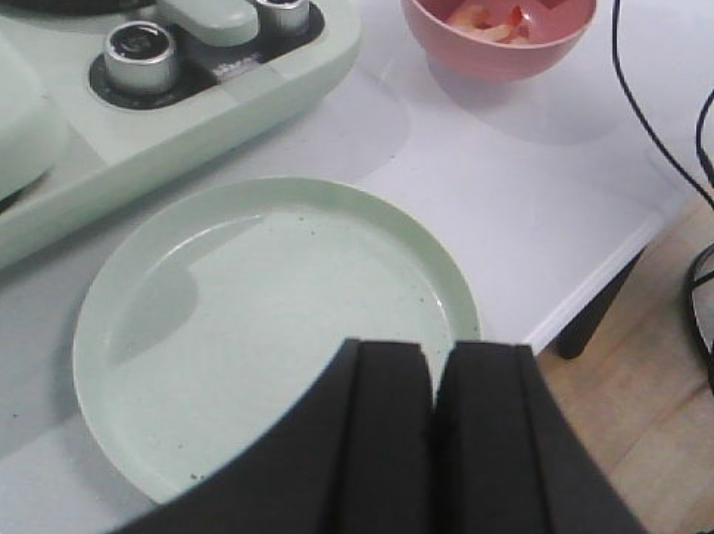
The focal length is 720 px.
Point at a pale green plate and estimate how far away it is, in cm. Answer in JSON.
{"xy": [262, 319], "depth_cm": 35.9}
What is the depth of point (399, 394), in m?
0.099
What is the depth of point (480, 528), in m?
0.072
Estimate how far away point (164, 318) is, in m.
0.349
